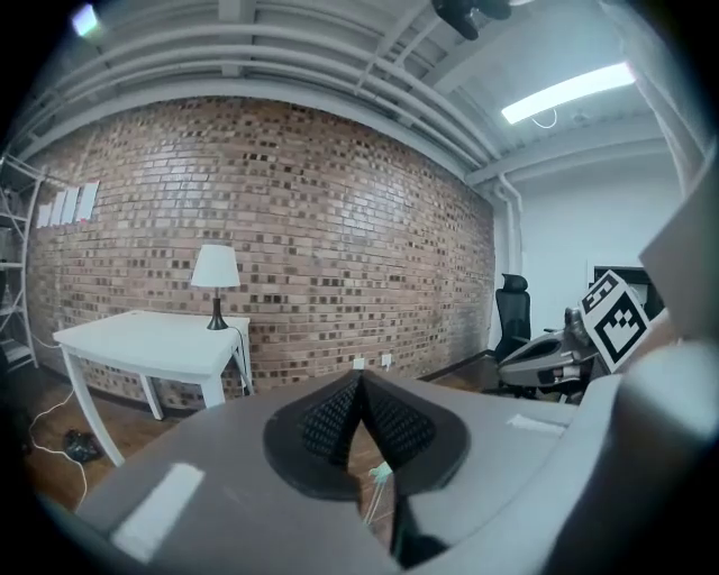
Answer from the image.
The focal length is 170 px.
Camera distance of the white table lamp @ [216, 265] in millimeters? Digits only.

571

